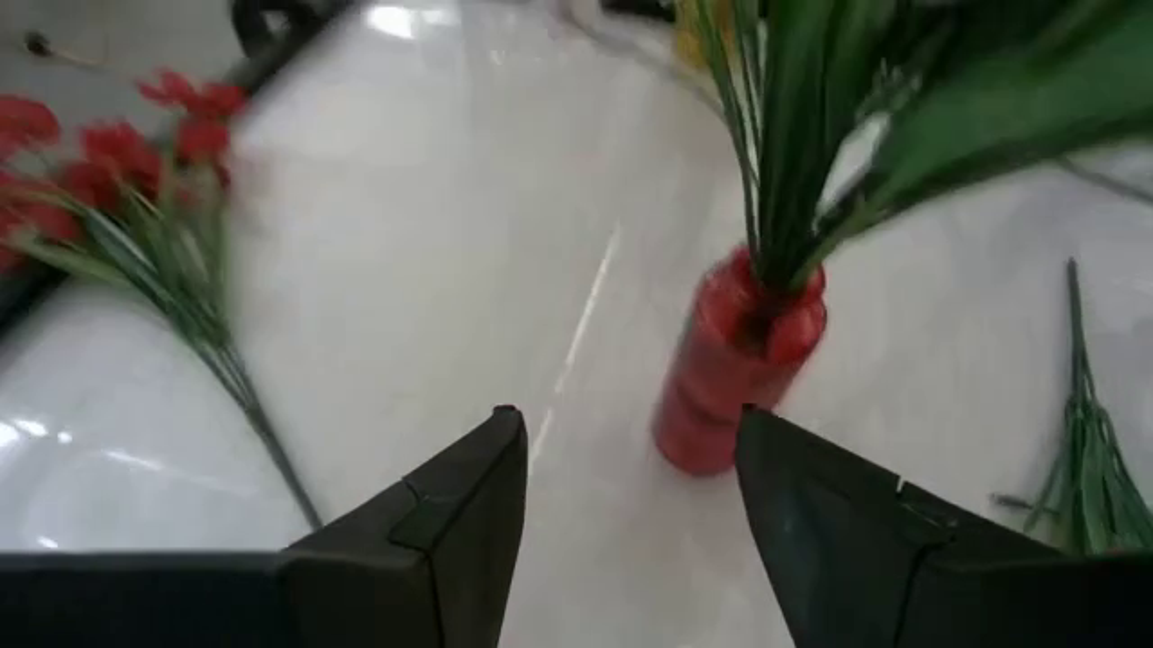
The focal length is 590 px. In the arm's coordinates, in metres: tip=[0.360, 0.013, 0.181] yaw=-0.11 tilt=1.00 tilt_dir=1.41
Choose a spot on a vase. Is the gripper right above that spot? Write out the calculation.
Vase: at (753, 330)
Where the gripper would land: (578, 629)
Error right in the picture ~ 0.058 m
Error up in the picture ~ 0.078 m
Picture right, in the arm's axes = (cos(yaw), sin(yaw)) = (cos(-0.11), sin(-0.11)) = (0.994, -0.110)
Picture up, in the arm's axes = (-sin(yaw), cos(yaw)) = (0.110, 0.994)
Move = error right * picture right + error up * picture up = 0.058 * (0.994, -0.110) + 0.078 * (0.110, 0.994) = (0.066, 0.071) m
New position = tip + move = (0.360, 0.013) + (0.066, 0.071) = (0.426, 0.084) m
Distance to move = sqrt(0.066**2 + 0.071**2) = 0.097 m
Lined up (within 0.02 m)? 0.097 >= 0.02, so no
